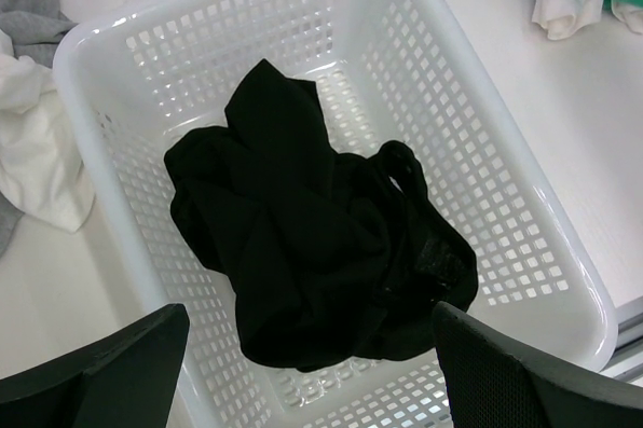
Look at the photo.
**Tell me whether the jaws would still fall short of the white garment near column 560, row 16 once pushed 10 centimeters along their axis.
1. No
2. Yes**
2

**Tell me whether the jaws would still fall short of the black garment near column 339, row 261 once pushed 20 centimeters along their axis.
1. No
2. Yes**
1

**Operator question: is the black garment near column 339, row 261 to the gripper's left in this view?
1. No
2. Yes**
1

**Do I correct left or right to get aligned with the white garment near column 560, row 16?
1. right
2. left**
1

